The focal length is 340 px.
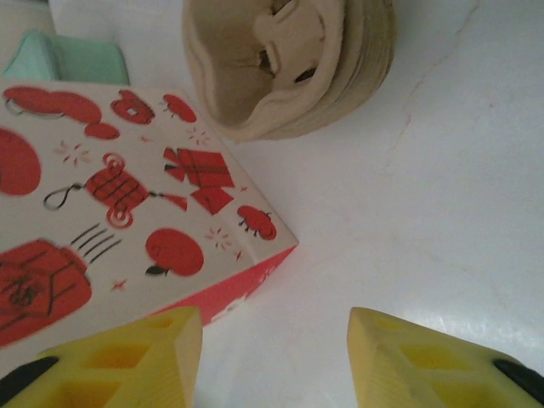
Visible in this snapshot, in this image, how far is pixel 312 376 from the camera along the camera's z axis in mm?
306

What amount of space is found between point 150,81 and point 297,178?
23.8 cm

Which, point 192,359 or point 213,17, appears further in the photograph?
point 213,17

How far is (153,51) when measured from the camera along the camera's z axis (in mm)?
378

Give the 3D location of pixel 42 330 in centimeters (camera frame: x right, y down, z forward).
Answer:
(-10.6, 5.9, 15.3)

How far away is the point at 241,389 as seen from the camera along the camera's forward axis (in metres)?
0.389

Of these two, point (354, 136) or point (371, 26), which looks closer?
point (371, 26)

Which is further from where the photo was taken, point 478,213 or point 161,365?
point 478,213

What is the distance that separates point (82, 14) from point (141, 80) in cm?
18.8

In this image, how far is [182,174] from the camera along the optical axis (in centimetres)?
27.0

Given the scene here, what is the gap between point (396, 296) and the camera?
234mm

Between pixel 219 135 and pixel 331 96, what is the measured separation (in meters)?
0.195

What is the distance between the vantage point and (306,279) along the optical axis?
0.945ft

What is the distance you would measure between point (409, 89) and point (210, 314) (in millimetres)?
210

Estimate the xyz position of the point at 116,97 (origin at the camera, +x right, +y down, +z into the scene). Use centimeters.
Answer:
(-13.5, -9.4, 29.1)

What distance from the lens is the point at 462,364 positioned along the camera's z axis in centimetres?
6.4

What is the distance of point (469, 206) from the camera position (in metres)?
0.192

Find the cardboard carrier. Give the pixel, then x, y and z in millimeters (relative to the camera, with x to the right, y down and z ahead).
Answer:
(289, 59), at (12, -87, 202)
